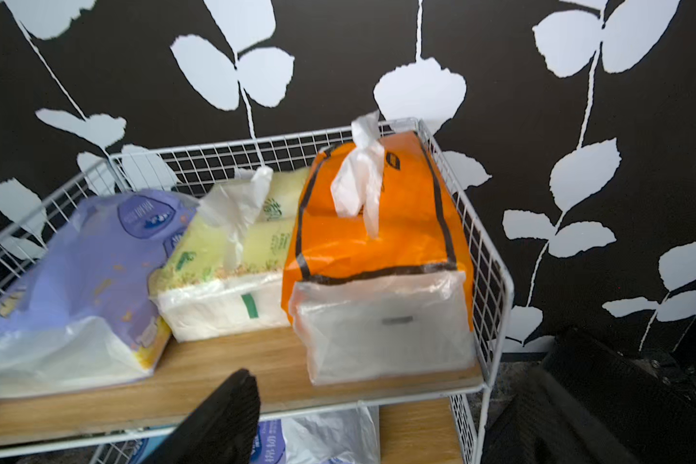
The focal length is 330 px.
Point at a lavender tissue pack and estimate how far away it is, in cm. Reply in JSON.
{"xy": [75, 329], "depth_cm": 16.1}
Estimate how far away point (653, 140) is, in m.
0.398
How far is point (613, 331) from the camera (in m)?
0.592
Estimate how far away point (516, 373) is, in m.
0.593
